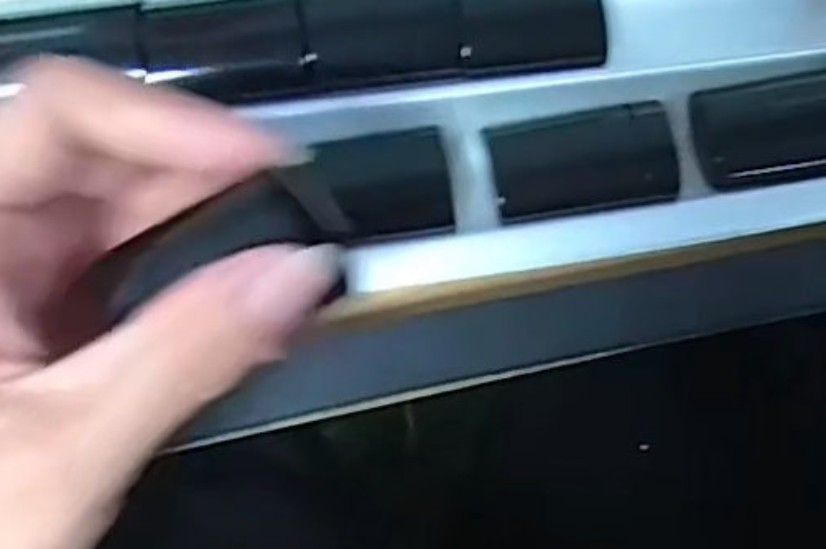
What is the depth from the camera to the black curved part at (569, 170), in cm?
29.1
